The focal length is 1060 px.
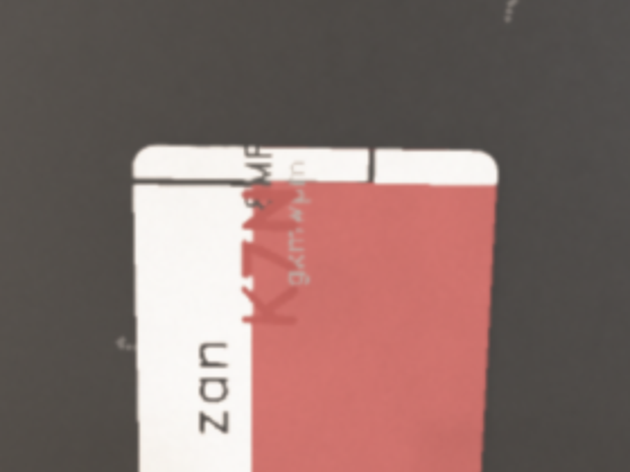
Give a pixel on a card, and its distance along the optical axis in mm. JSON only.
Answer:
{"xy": [312, 364], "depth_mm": 165}

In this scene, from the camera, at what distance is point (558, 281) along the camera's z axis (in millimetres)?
163

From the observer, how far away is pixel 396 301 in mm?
163

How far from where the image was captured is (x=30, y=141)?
158 millimetres

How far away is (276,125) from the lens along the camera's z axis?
0.518 ft

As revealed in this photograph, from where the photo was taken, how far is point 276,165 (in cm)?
15.8
